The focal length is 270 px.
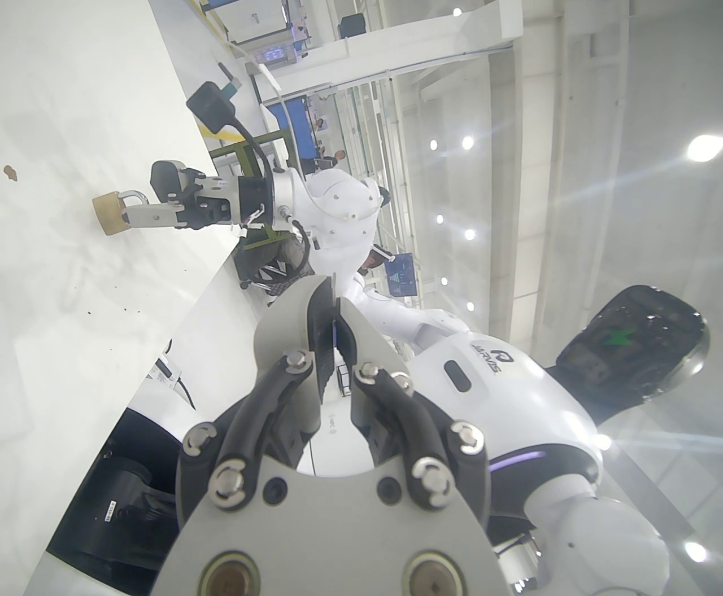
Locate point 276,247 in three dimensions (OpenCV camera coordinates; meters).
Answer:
(-0.519, -0.422, 2.137)

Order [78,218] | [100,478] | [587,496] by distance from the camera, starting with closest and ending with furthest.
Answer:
[78,218] → [587,496] → [100,478]

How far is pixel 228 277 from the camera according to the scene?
2.076 meters

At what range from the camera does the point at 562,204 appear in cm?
335.5

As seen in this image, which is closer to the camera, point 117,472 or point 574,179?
point 117,472

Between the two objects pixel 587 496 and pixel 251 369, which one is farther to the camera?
pixel 251 369

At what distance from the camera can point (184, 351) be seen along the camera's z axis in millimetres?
1351

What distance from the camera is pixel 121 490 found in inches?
22.27

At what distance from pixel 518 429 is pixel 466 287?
17.488 ft

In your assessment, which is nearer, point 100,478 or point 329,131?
point 100,478

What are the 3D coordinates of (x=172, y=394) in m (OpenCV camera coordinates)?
(-0.465, 0.257, 0.725)

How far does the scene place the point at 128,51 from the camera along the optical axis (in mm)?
424

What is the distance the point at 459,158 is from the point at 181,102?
4.863 m

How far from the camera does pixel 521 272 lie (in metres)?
4.034

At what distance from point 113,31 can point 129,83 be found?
0.090m

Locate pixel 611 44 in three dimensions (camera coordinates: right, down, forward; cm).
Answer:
(264.5, -251.6, 223.8)

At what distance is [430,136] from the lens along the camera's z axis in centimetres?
480.4

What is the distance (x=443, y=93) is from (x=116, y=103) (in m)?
5.374

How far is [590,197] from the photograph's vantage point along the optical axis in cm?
300.1

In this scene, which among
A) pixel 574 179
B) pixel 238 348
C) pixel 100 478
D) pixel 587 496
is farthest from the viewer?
pixel 574 179

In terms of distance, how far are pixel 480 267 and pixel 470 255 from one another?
0.286 meters

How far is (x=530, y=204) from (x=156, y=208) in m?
4.467

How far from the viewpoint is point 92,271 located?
283 millimetres
